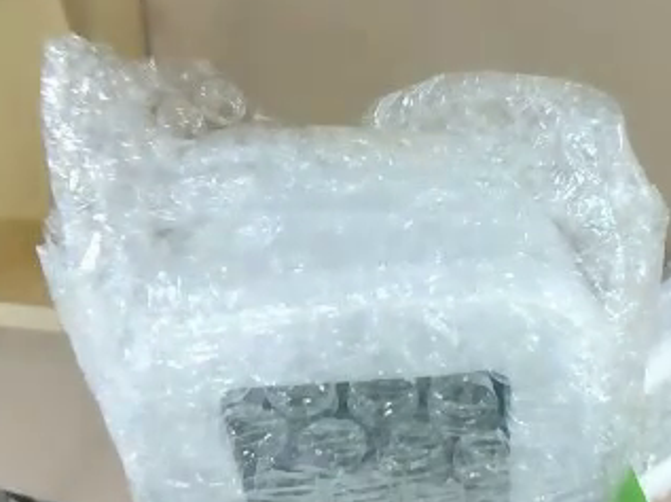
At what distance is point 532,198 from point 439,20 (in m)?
0.249

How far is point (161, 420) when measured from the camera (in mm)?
103

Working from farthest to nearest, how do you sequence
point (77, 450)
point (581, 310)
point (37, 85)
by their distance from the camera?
point (77, 450) > point (37, 85) > point (581, 310)

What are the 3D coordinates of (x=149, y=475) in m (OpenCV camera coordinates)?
(-0.027, 0.033, 0.107)

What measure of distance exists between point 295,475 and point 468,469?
0.081ft

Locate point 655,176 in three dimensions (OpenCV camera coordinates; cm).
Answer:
(15.0, -3.5, 34.1)

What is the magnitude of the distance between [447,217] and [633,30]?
0.853 ft

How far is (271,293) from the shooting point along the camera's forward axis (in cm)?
9.6

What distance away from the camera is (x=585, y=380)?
0.324 feet

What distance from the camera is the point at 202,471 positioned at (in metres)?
0.106

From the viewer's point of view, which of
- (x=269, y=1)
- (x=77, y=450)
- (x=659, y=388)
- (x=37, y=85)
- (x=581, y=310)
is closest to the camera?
(x=581, y=310)

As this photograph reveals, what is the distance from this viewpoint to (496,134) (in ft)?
0.373

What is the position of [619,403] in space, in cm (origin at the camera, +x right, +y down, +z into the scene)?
(4.1, 2.2, 10.5)

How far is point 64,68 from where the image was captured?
120 mm

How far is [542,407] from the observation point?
101mm

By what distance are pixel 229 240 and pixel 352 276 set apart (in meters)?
0.017

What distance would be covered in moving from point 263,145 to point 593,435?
0.209ft

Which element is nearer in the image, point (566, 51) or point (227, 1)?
point (566, 51)

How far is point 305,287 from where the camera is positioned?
0.314 ft

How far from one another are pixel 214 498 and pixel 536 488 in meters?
0.047

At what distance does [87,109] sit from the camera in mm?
113

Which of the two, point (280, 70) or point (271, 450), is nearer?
point (271, 450)

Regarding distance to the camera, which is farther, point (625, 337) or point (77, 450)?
point (77, 450)
